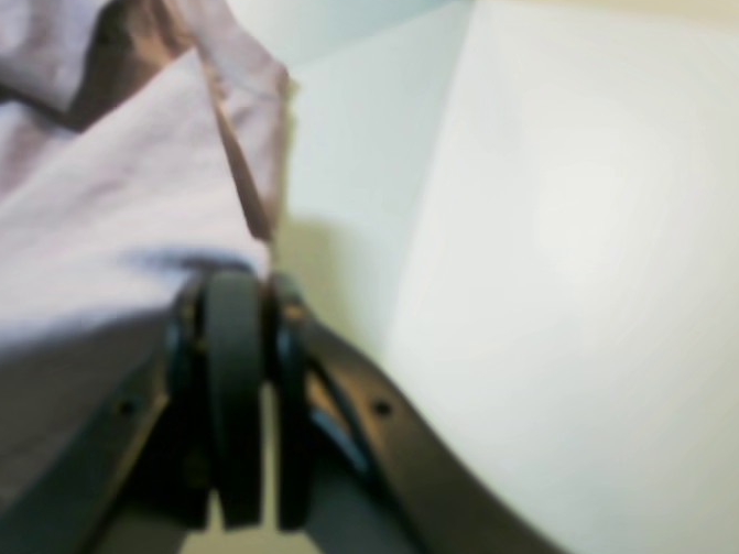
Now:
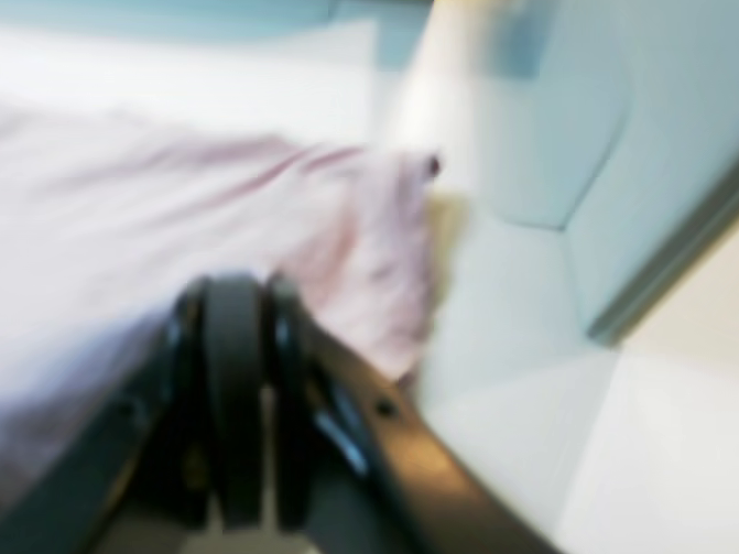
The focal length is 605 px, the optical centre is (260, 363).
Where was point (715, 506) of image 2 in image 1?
[594, 125]
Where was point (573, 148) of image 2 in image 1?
out of view
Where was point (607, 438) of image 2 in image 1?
[484, 74]
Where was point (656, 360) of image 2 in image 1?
out of view
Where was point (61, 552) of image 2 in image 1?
on the gripper
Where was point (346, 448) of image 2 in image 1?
on the gripper
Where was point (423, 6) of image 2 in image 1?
out of view
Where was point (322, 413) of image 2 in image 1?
on the gripper
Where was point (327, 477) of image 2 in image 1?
on the gripper
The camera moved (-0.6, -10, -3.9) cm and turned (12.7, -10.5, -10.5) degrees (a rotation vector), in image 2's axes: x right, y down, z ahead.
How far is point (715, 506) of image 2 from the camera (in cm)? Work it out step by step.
In image 1: (594, 125)
Lens distortion: small
With the camera's turn undone = (594, 125) rotated by (-12.7, 10.5, 10.5) degrees = (763, 327)
Shift in y = 327 - 506 = -179 px
Pixels from centre = 327 - 363 = -36 px
Depth = (focal length · move down - pixels from centre · move ahead) / shift = (605 · (-10) - (-36) · (-3.9)) / (-179) = (-6050 - 140.4) / (-179) = -6190.4 / (-179) = 34.6 cm
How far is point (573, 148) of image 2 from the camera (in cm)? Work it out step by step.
In image 1: out of view, so can't triangulate
Estimated depth ≈ 45.0 cm
